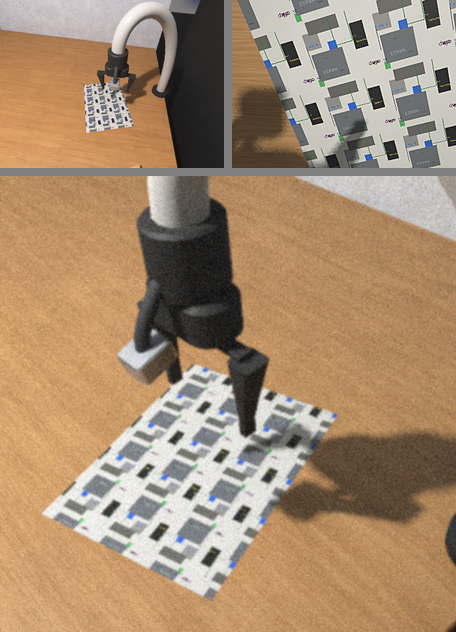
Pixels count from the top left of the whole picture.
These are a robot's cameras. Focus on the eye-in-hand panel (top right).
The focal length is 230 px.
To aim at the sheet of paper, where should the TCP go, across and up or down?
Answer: Right: 3.3 centimeters; up: 2.4 centimeters.
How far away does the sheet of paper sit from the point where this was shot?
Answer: 19.9 centimeters.
